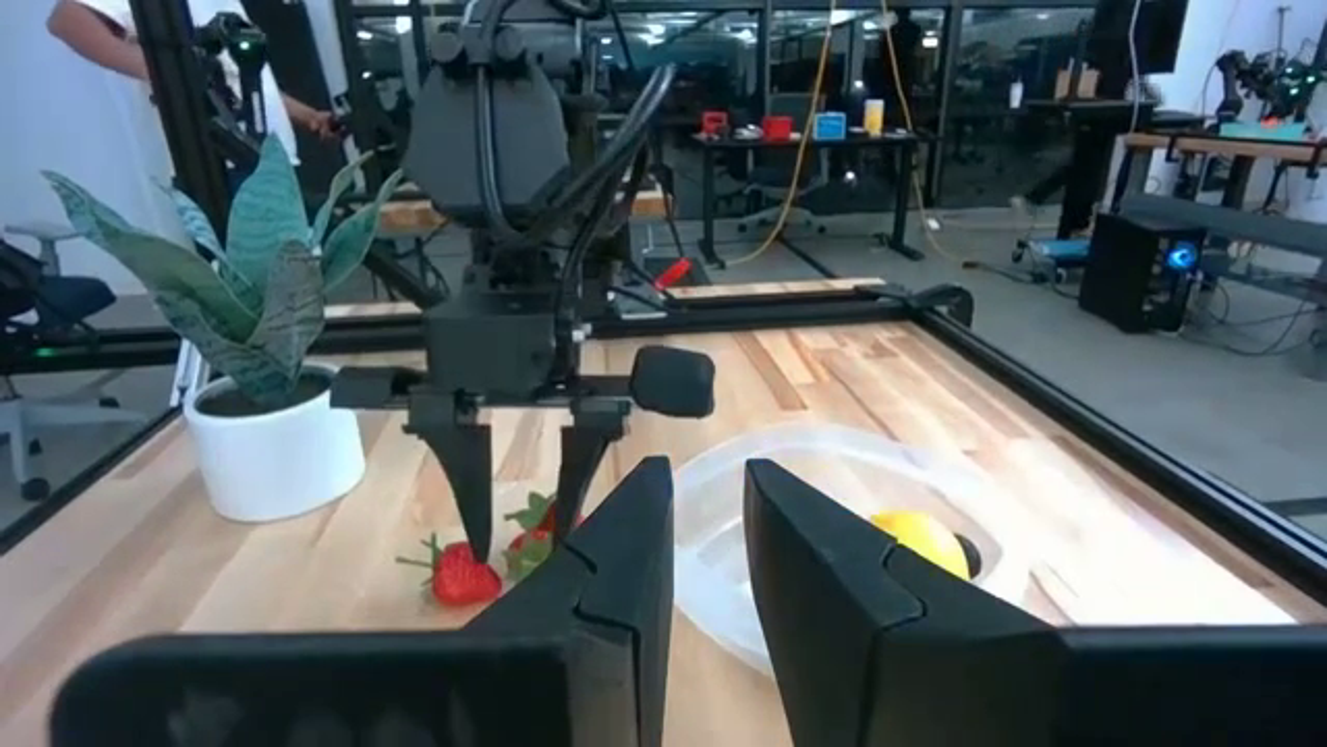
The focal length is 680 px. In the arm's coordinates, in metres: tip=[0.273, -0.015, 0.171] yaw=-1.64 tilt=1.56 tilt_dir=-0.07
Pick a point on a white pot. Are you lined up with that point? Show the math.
White pot: at (278, 457)
Spot straight below the gripper: below the image
Offset right in the image ≈ -0.255 m
Offset up in the image ≈ 0.276 m
Image right, in the arm's axes = (cos(yaw), sin(yaw)) = (cos(-1.64), sin(-1.64)) = (-0.069, -0.998)
Image up, in the arm's axes = (-sin(yaw), cos(yaw)) = (0.998, -0.069)
Move = offset right × image right + offset up × image up = -0.255 × (-0.069, -0.998) + 0.276 × (0.998, -0.069) = (0.293, 0.235) m
Goal = tip + move = (0.273, -0.015) + (0.293, 0.235) = (0.566, 0.220) m
Distance to move = √(0.293² + 0.235²) = 0.376 m
Lined up (within 0.02 m)? 0.376 ≥ 0.02, so no
